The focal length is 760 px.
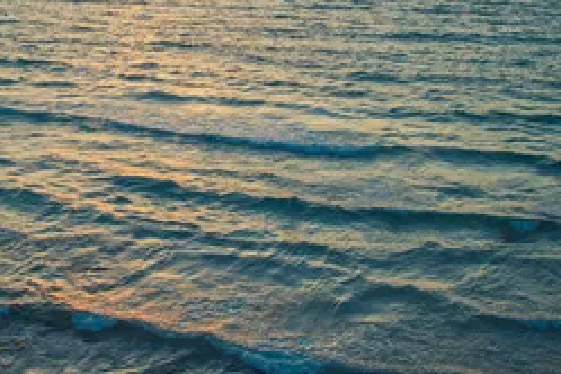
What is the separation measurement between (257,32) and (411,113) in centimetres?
2133

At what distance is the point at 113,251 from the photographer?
14.9 m

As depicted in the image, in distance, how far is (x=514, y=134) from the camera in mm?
24708

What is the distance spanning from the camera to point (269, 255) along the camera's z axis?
49.8ft

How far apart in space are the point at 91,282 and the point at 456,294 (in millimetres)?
6376

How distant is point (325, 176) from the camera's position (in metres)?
19.9

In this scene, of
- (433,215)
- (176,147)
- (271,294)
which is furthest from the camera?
(176,147)

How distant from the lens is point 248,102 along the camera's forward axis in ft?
91.4

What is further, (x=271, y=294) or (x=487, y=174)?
(x=487, y=174)

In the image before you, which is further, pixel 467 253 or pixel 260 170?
pixel 260 170

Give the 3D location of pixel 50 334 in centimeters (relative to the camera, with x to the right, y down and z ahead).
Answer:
(-357, 230, 1164)

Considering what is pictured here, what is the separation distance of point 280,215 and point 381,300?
414 cm

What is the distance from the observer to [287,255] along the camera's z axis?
15226 mm

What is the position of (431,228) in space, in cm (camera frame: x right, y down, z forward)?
(310, 82, 1705)

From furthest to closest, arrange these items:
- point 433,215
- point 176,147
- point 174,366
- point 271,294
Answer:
point 176,147
point 433,215
point 271,294
point 174,366

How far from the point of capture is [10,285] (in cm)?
1302

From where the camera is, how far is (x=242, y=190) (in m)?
18.6

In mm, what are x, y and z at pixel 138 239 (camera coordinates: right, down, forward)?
(-2928, 1091, 15497)

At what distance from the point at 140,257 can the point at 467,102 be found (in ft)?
56.5

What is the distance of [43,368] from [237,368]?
109 inches

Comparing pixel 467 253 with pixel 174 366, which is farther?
pixel 467 253

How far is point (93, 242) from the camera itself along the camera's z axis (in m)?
15.2

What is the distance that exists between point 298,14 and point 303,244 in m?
42.2
